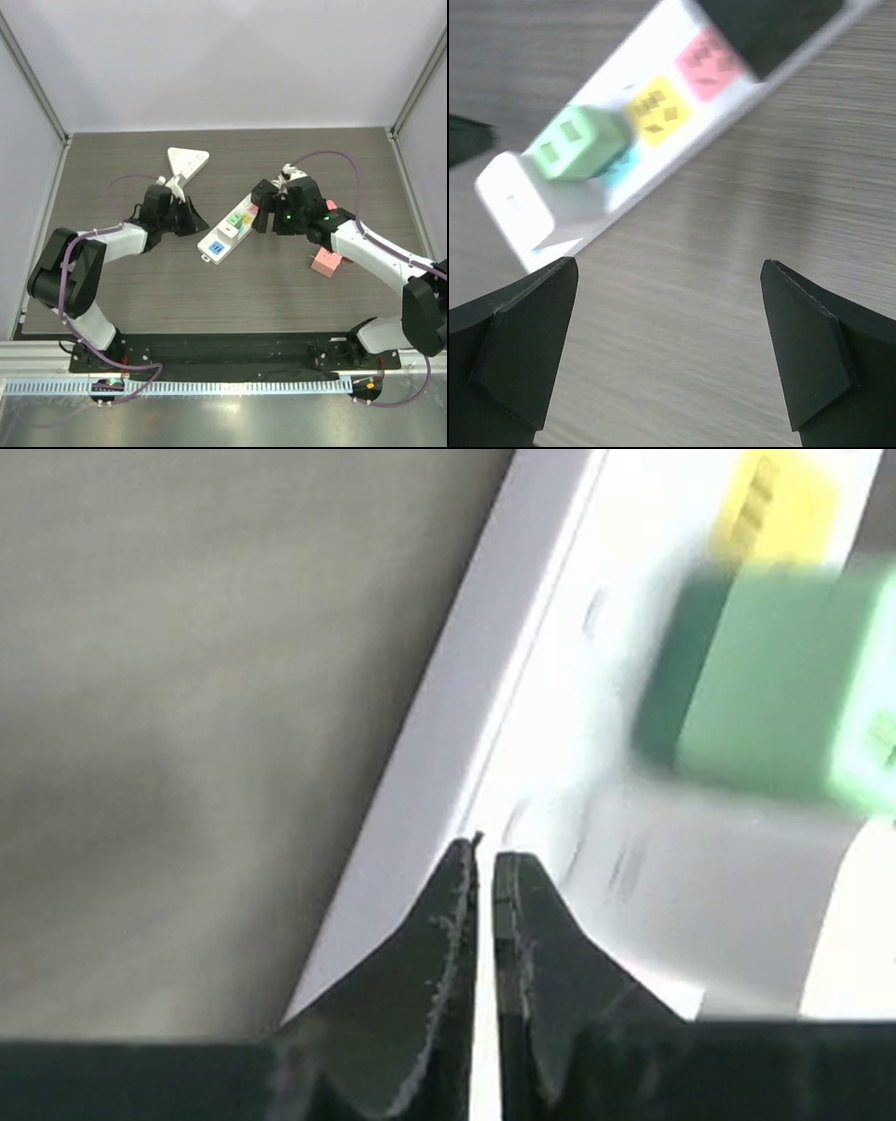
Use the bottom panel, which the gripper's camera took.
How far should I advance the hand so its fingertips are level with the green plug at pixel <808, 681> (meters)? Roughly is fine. 0.04 meters
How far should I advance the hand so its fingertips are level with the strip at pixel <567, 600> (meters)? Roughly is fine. 0.06 meters
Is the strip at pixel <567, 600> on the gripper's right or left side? Right
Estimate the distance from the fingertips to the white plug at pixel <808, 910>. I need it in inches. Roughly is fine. 2 inches
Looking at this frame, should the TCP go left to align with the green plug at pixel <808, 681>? No
